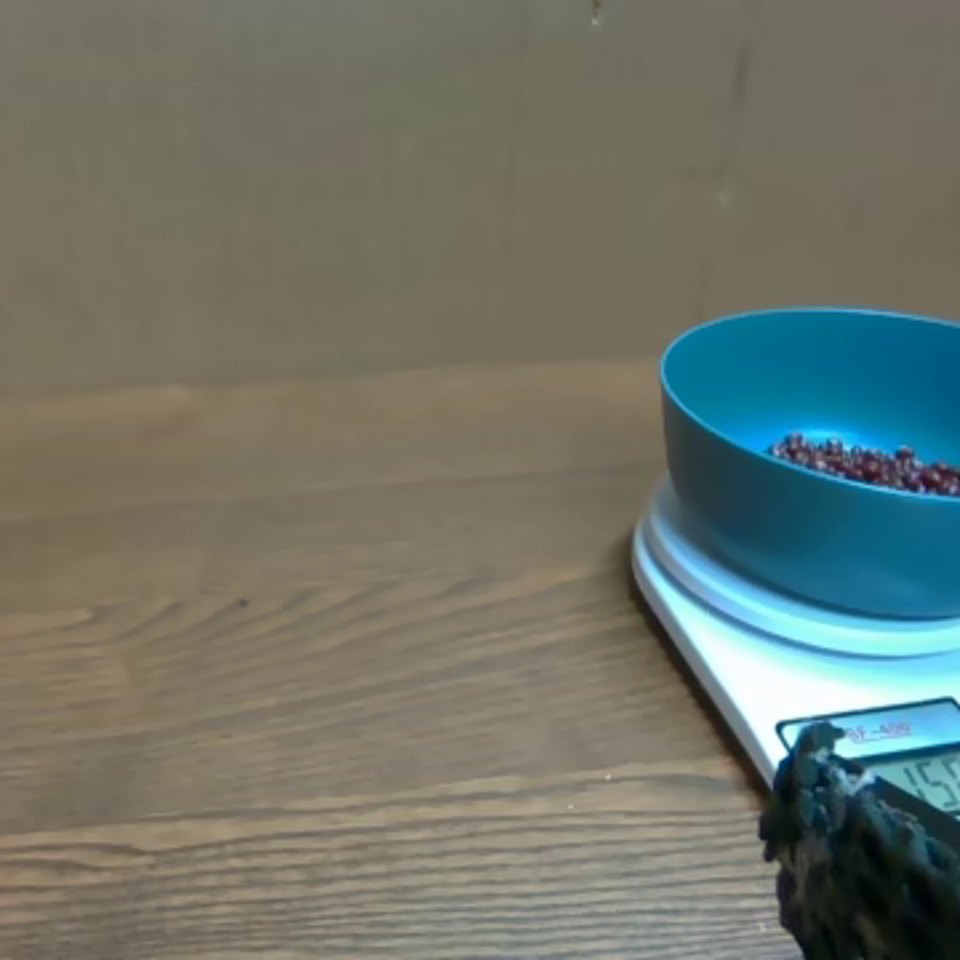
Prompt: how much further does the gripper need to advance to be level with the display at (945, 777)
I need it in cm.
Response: Around 13.9 cm forward.

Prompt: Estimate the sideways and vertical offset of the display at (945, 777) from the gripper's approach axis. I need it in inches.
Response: Shift 7.4 in to the right and 5.4 in down.

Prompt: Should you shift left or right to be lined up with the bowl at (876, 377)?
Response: The bowl at (876, 377)? right.

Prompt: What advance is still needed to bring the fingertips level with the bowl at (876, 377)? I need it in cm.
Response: Still 31.2 cm.

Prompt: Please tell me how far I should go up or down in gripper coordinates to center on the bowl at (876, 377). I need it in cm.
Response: The TCP, moving up or down in the end effector's frame to center on the bowl at (876, 377), needs to go 6.0 cm down.

